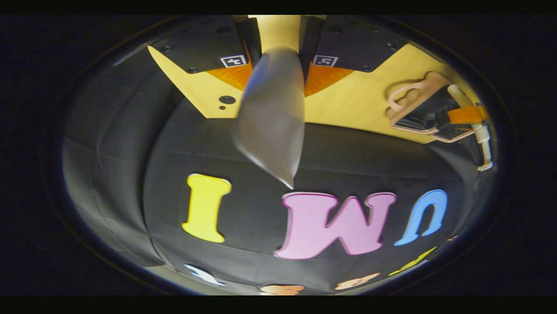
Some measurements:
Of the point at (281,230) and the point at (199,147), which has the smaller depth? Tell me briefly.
It's the point at (281,230).
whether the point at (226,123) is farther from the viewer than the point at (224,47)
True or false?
true
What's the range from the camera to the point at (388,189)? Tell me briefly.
Roughly 0.340 metres.
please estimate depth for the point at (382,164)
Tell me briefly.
0.382 metres from the camera.
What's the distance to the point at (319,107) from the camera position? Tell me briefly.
Somewhere near 0.374 metres.
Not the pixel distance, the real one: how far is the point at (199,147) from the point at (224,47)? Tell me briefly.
~0.467 metres
